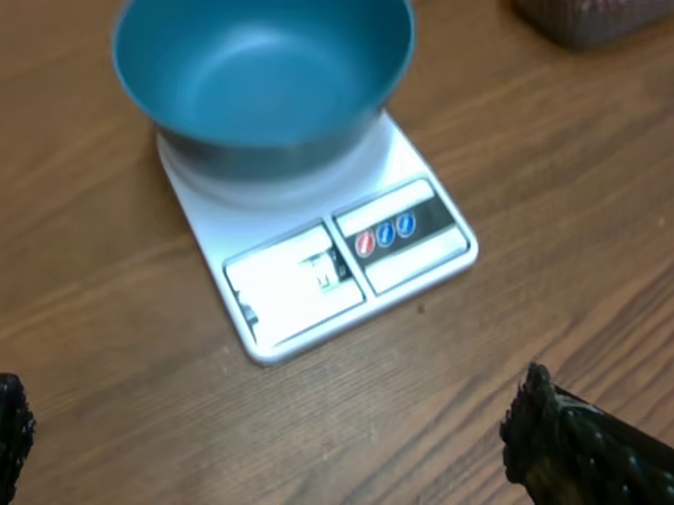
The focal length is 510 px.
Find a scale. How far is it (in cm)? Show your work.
Position in the image: (327, 241)
Edge pixels: (203, 256), (420, 155)
Size in the image = sqrt((420 - 203)^2 + (256 - 155)^2) = 239 px
Real size ≈ 15.4 cm
Depth = focal length * real size / size in the image = 510 * 15.4 / 239 = 32.9 cm
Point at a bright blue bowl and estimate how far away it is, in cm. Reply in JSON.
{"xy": [265, 36], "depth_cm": 35.8}
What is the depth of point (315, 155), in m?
0.267
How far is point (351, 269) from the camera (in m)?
0.302
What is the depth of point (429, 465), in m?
0.266
